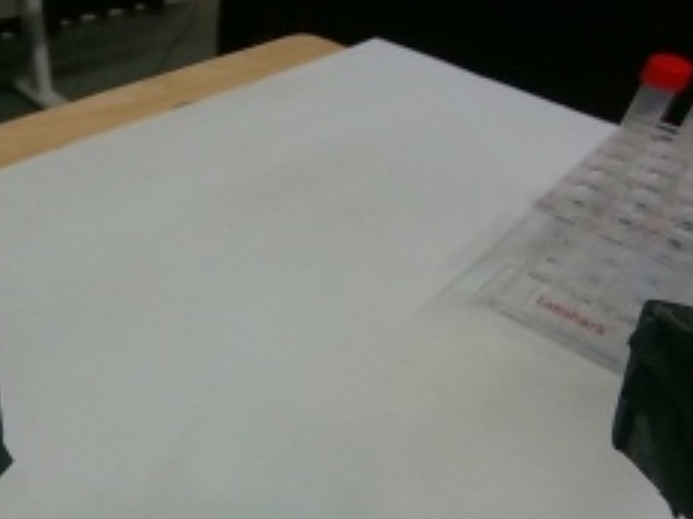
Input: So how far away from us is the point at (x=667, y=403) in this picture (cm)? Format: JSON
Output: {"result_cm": 8.8}
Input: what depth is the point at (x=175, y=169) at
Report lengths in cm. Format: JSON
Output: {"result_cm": 45.7}
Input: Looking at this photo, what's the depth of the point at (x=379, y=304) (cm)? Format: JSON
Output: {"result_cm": 37.6}
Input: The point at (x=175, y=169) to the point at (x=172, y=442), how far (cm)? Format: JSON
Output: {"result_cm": 23.7}
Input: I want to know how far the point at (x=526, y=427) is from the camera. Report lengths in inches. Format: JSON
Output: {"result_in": 12.6}
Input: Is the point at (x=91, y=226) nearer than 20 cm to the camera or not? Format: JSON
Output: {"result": false}
